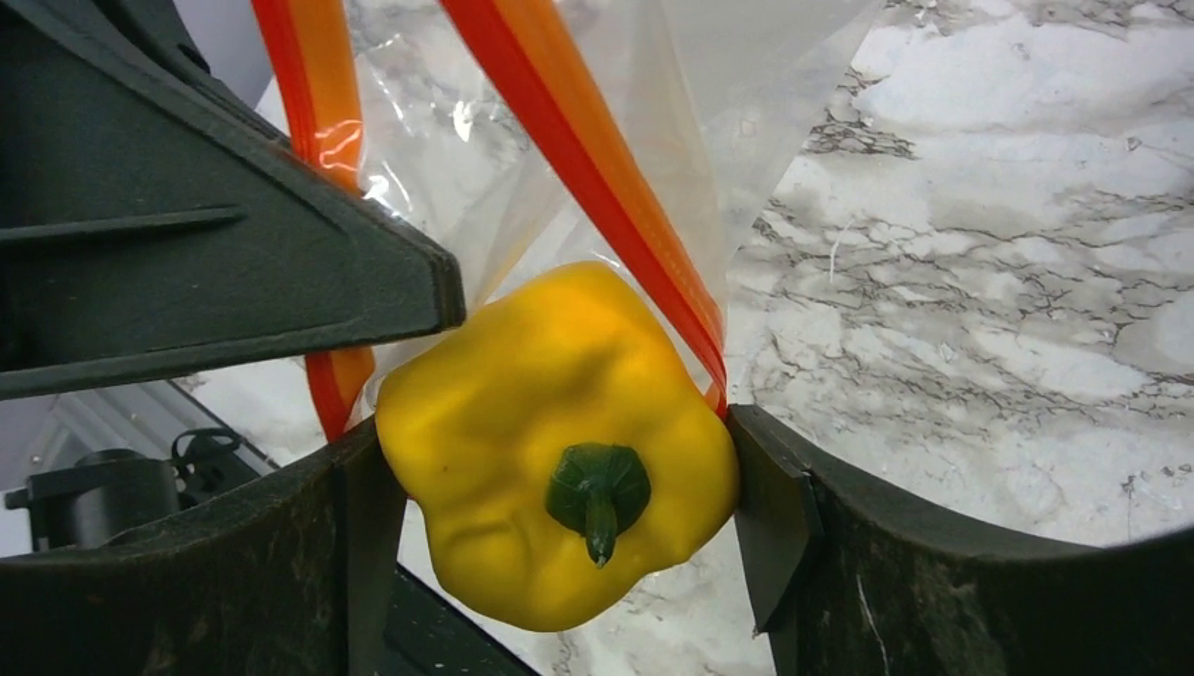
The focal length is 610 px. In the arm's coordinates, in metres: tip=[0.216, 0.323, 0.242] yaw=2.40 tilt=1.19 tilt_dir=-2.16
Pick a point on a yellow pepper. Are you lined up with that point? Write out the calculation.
Yellow pepper: at (558, 447)
Going straight down, the gripper lands at: (573, 417)
Offset right in the picture ≈ 0.010 m (measured in the arm's xy plane; from this camera angle, the point appears left of the landing spot)
Offset up in the picture ≈ -0.011 m
Picture right, in the arm's axes = (cos(yaw), sin(yaw)) = (cos(2.40), sin(2.40)) = (-0.737, 0.675)
Picture up, in the arm's axes = (-sin(yaw), cos(yaw)) = (-0.675, -0.737)
Move = offset right × picture right + offset up × picture up = 0.010 × (-0.737, 0.675) + (-0.011) × (-0.675, -0.737) = (0.000, 0.015) m
Goal = tip + move = (0.216, 0.323) + (0.000, 0.015) = (0.216, 0.338) m
Length of the move = √(0.000² + 0.015²) = 0.015 m
Lined up (within 0.02 m)? 0.015 < 0.02, so yes
